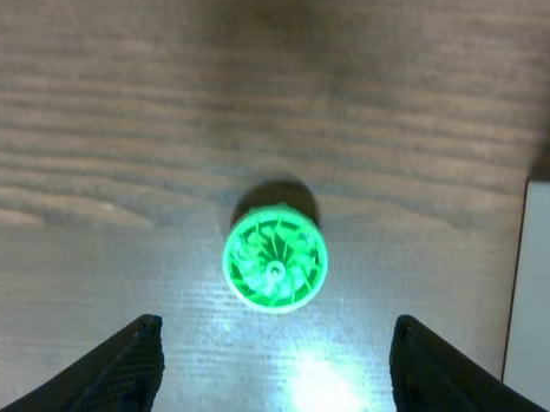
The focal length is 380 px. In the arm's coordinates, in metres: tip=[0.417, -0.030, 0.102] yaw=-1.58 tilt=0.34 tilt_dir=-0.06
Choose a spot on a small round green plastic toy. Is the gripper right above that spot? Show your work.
Small round green plastic toy: pixel (274, 252)
Where the gripper would land: (266, 249)
Gap right in the picture ≈ 0.004 m
Gap up in the picture ≈ -0.001 m
Picture right, in the arm's axes = (cos(yaw), sin(yaw)) = (cos(-1.58), sin(-1.58)) = (-0.009, -1.000)
Picture up, in the arm's axes = (-sin(yaw), cos(yaw)) = (1.000, -0.009)
Move = gap right · picture right + gap up · picture up = 0.004 · (-0.009, -1.000) + (-0.001) · (1.000, -0.009) = (-0.001, -0.004) m
New position = tip + move = (0.417, -0.030) + (-0.001, -0.004) = (0.416, -0.034) m
Distance to move = √((-0.001)² + (-0.004)²) = 0.004 m
Lined up (within 0.02 m)? 0.004 < 0.02, so yes
